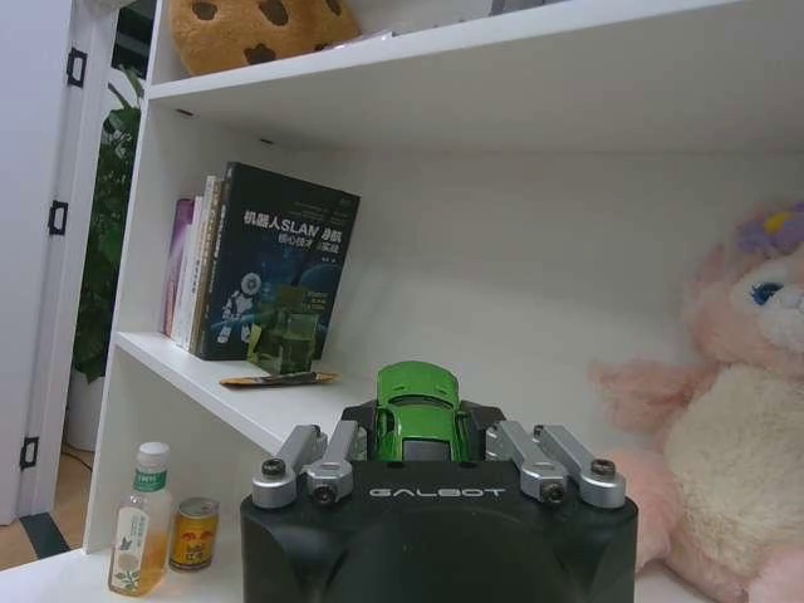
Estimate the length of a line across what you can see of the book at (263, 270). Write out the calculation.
Real size ≈ 18.9 cm
Edge pixels: (209, 258), (335, 288)
Size in pixels = √((335 − 209)² + (288 − 258)²) = 130 px
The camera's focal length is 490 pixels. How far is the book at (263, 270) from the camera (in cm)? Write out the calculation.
Depth = focal length × real size ÷ size in pixels = 490 × 18.9 ÷ 130 = 71.2 cm
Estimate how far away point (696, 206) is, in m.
0.44
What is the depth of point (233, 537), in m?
0.84
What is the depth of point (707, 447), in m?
0.32
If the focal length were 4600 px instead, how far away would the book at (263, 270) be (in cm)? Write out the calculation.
Depth = focal length × real size ÷ size in pixels = 4600 × 18.9 ÷ 130 = 668.8 cm
